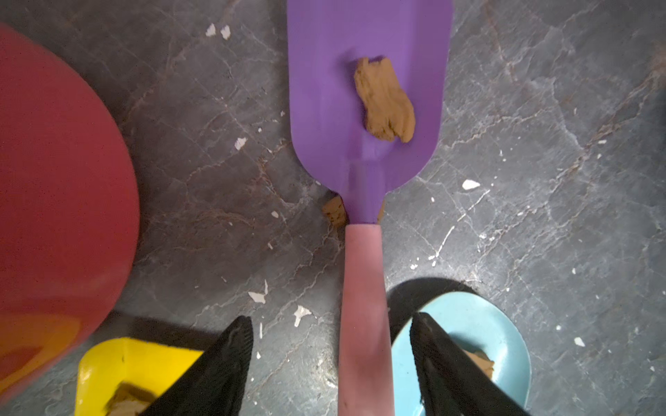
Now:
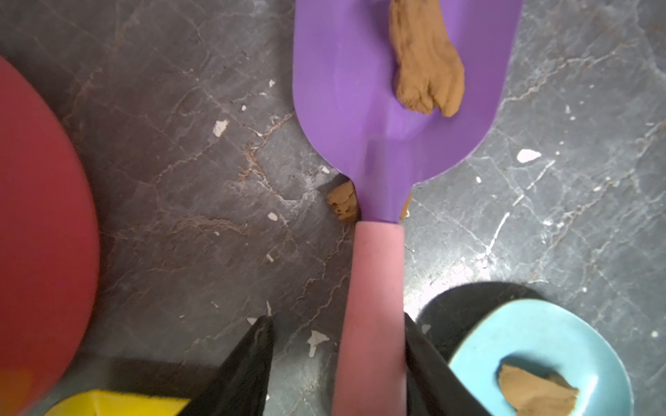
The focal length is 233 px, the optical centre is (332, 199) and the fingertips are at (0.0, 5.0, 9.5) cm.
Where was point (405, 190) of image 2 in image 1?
[379, 200]
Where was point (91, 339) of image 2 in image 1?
[122, 300]
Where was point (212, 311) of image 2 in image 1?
[221, 285]
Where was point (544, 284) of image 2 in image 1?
[477, 283]
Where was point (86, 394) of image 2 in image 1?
[118, 340]
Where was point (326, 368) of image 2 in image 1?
[307, 336]
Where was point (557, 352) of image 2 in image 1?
[482, 335]
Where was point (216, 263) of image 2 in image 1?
[228, 247]
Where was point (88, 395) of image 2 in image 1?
[119, 341]
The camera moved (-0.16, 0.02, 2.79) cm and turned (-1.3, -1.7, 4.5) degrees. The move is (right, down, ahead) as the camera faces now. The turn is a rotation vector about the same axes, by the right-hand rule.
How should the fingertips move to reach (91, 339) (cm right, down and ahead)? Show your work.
In image 1: (122, 300)
Lens distortion: small
With the camera's turn undone = (122, 300) rotated by (1.3, 1.7, -4.5) degrees = (144, 307)
Shift in x = 144 - 91 = 53 px
Pixels from centre = 144 - 332 = -188 px
Depth = (focal length · move right - pixels from centre · move ahead) / shift = (233 · (-0.16) - (-188) · 2.79) / 53 = (-37.28 - (-524.52)) / 53 = 487.24 / 53 = 9.2 cm
Right of the camera ≈ -9.5 cm
Down from the camera ≈ 5.2 cm
From the fingertips = (right, down, depth) - fingertips = (-9.5, 5.2, 9.2) - (0.0, 5.0, 9.5) = (-9.5, 0.2, -0.3) cm
Between the fingers? no
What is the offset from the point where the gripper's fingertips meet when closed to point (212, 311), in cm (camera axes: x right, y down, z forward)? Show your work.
In image 1: (221, 285)
Lens distortion: small
With the camera's turn undone = (221, 285) rotated by (1.3, 1.7, -4.5) degrees = (237, 286)
Shift in x = 237 - 212 = 25 px
Pixels from centre = 237 - 332 = -95 px
Depth = (focal length · move right - pixels from centre · move ahead) / shift = (233 · (-0.16) - (-95) · 2.79) / 25 = (-37.28 - (-265.05)) / 25 = 227.77 / 25 = 9.1 cm
Right of the camera ≈ -4.7 cm
Down from the camera ≈ 4.1 cm
From the fingertips = (right, down, depth) - fingertips = (-4.7, 4.1, 9.1) - (0.0, 5.0, 9.5) = (-4.7, -0.9, -0.4) cm
Between the fingers? maybe
